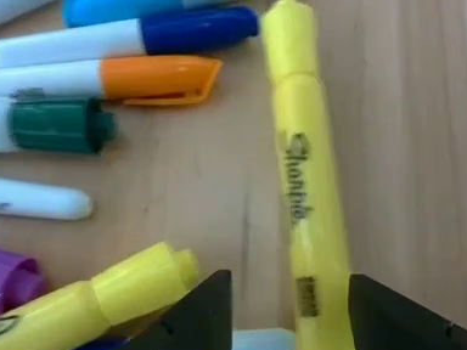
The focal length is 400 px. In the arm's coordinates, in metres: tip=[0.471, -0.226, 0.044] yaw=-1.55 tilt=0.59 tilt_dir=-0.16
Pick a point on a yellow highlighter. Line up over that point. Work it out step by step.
Yellow highlighter: at (304, 195)
Where the gripper would land: (292, 290)
Error right in the image ~ 0.004 m
Error up in the image ~ 0.028 m
Image right, in the arm's axes = (cos(yaw), sin(yaw)) = (cos(-1.55), sin(-1.55)) = (0.021, -1.000)
Image up, in the arm's axes = (-sin(yaw), cos(yaw)) = (1.000, 0.021)
Move = error right * image right + error up * image up = 0.004 * (0.021, -1.000) + 0.028 * (1.000, 0.021) = (0.028, -0.003) m
Goal = tip + move = (0.471, -0.226) + (0.028, -0.003) = (0.499, -0.229) m
Distance to move = sqrt(0.028**2 + (-0.003)**2) = 0.028 m
Lined up already (within 0.02 m)? 0.028 >= 0.02, so no
